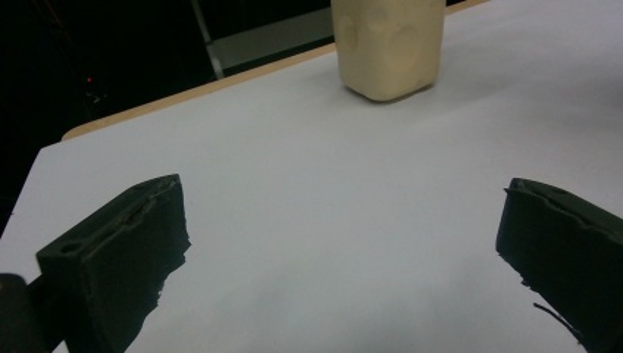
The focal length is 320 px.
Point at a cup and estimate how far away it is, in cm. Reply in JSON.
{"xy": [388, 44], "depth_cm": 26.9}
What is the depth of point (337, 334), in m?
0.15
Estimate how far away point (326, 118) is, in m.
0.31
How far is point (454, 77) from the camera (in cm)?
33.2
